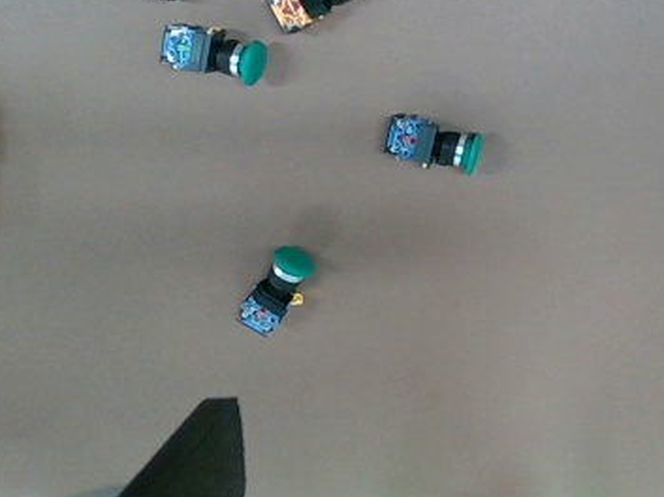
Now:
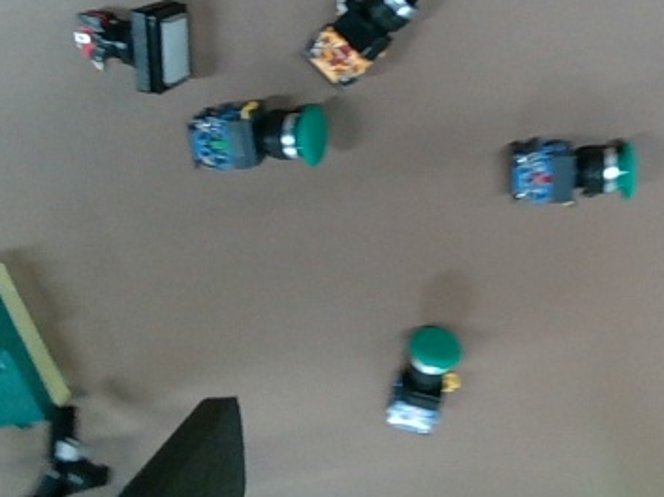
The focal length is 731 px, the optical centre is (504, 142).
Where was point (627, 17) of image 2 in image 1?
[499, 43]
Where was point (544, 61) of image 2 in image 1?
[435, 58]
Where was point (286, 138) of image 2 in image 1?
[234, 57]
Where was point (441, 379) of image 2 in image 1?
[291, 290]
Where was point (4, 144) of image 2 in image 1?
[20, 8]
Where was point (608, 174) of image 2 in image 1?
[458, 150]
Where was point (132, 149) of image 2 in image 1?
[115, 39]
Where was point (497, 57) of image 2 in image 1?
[402, 46]
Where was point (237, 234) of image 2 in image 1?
[170, 128]
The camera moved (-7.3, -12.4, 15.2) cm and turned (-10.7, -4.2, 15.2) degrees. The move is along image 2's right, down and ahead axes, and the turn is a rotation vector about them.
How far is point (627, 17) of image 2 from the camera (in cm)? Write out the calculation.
Match in image 1: (499, 43)
Lens distortion: small
Corrected for the turn = (499, 43) rotated by (10.7, 4.2, -15.2) degrees = (508, -102)
Shift in x = 508 - 627 = -119 px
Pixels from centre = 508 - 504 = 4 px
Depth = (focal length * move right - pixels from centre * move ahead) / shift = (731 * (-7.3) - 4 * 15.2) / (-119) = (-5336.3 - 60.8) / (-119) = -5397.1 / (-119) = 45.4 cm
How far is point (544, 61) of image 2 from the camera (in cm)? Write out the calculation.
Match in image 1: (435, 58)
Lens distortion: small
Corrected for the turn = (435, 58) rotated by (10.7, 4.2, -15.2) degrees = (448, -68)
Shift in y = -68 - 61 = -129 px
Pixels from centre = -68 - 142 = -210 px
Depth = (focal length * move down - pixels from centre * move ahead) / shift = (731 * (-12.4) - (-210) * 15.2) / (-129) = (-9064.4 - (-3192)) / (-129) = -5872.4 / (-129) = 45.5 cm
